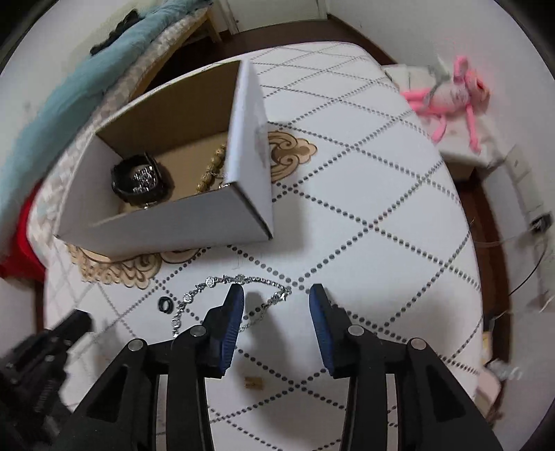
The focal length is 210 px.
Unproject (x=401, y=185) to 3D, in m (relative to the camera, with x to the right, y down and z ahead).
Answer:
(0.090, -0.036, 0.133)

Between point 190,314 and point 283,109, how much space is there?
0.19m

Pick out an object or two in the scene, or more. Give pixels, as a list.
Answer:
- black ring (165, 305)
- silver chain bracelet (239, 279)

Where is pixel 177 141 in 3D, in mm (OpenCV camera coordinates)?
(-97, -93, 181)

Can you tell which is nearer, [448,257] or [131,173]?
[448,257]

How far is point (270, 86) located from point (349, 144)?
122 mm

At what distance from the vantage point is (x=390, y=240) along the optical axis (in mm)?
124

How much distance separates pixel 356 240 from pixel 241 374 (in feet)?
0.37

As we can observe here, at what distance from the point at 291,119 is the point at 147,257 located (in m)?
0.17

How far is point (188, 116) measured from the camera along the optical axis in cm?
15.7

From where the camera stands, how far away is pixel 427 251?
11.5 cm

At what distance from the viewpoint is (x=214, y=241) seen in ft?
0.45

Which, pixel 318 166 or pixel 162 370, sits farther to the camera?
pixel 318 166

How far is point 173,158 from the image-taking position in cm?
18.4

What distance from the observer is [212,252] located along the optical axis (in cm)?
14.6

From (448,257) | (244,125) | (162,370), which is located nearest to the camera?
(162,370)

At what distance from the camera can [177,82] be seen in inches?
4.78

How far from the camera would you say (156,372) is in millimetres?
63
